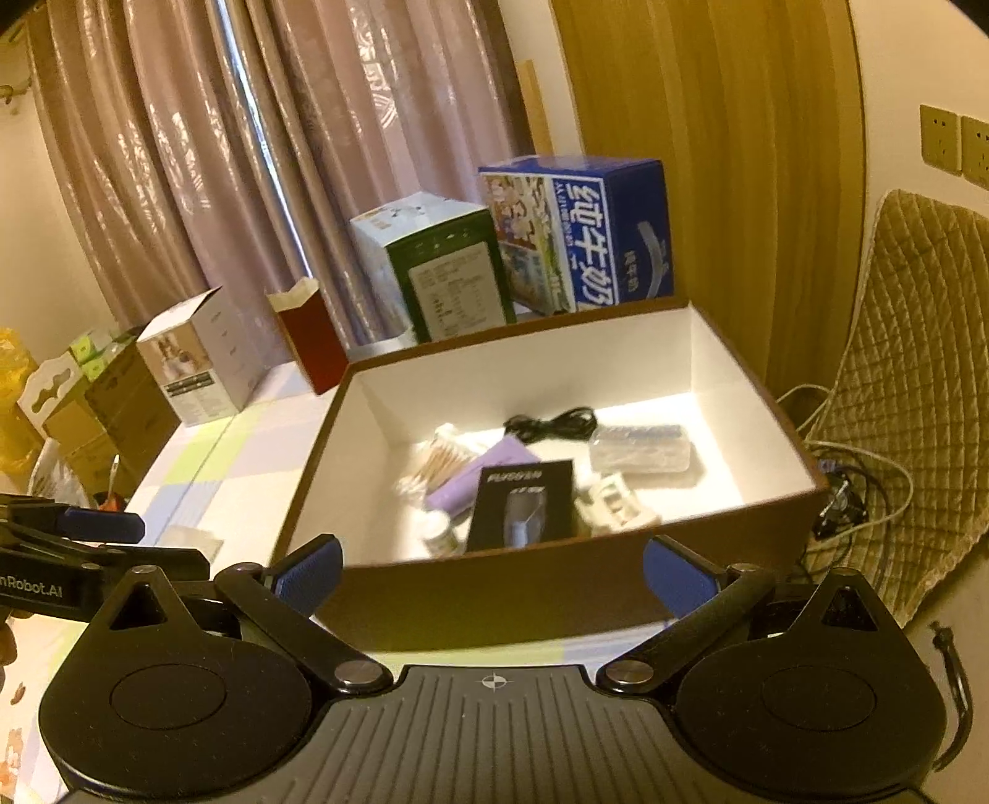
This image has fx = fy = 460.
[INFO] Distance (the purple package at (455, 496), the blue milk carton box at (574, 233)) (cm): 32.6
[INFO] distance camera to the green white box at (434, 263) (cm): 48.3
